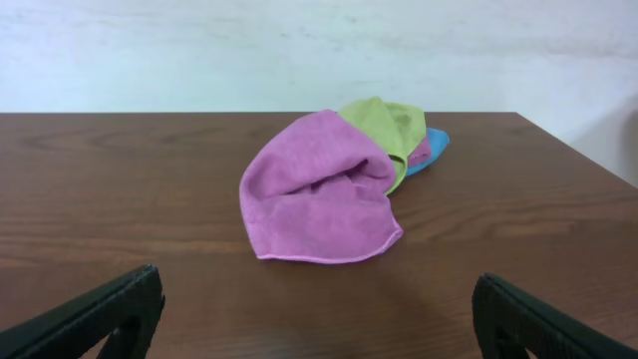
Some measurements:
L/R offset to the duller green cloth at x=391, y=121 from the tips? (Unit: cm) Right: 9.9 cm.
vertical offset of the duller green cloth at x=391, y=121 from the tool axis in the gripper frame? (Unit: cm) Down: 4.1 cm.
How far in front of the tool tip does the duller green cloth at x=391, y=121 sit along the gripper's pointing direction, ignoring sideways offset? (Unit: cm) About 36.0 cm.
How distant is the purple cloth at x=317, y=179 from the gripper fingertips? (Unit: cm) About 26.0 cm.
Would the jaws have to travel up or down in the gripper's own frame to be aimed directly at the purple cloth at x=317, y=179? Down.
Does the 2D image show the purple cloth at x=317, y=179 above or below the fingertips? Above.
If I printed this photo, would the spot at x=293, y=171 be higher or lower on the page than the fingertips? Higher.
